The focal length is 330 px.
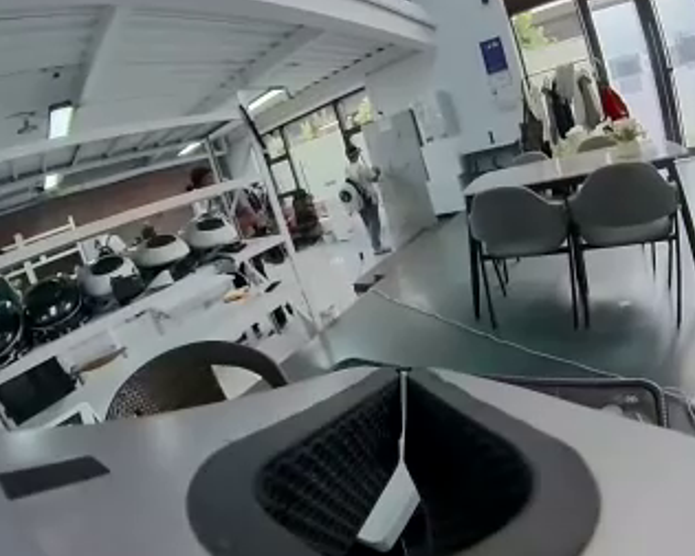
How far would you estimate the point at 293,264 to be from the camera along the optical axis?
2291 millimetres

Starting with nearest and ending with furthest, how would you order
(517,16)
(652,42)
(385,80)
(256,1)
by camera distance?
1. (256,1)
2. (652,42)
3. (517,16)
4. (385,80)

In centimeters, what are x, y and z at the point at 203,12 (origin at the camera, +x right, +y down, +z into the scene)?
(-131.7, -213.3, 217.9)

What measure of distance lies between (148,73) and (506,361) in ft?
13.498

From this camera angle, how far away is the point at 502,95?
3.573 meters

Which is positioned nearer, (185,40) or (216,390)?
(216,390)

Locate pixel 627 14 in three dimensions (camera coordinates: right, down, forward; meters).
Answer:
(3.325, -3.059, 2.288)

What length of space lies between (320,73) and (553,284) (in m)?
4.855

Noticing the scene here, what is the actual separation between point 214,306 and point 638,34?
5372mm

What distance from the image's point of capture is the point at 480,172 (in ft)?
13.706

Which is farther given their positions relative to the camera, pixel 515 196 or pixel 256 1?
pixel 256 1

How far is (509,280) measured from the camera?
83.79 inches

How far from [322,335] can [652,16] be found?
16.614 feet

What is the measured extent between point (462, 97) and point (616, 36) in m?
2.227

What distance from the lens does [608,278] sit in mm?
1658

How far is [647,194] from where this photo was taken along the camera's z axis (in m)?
0.924

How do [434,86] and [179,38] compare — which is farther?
[434,86]

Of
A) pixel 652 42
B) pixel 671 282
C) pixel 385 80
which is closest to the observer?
pixel 671 282

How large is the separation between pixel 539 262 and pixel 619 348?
110.1 centimetres

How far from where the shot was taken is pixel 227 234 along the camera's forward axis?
6.734 ft

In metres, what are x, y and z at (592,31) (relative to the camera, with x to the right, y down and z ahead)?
(2.982, -2.951, 2.660)

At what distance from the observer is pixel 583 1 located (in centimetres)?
251.6

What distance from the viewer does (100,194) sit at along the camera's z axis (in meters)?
5.507
